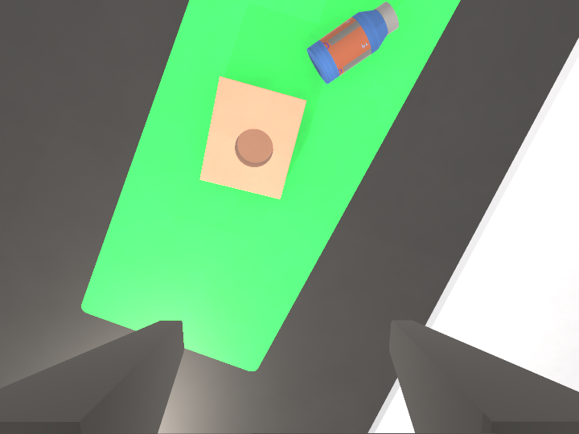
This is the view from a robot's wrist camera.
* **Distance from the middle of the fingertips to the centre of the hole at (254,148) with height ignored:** 3.2 cm
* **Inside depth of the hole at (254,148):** 3.0 cm
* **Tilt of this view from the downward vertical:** 19 degrees
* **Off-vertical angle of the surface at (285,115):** 90 degrees
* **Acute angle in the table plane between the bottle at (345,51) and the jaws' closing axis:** 34 degrees
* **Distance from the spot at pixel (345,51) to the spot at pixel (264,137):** 13.3 cm
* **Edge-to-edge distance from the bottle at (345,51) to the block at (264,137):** 3.0 cm
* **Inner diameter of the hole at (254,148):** 4.4 cm
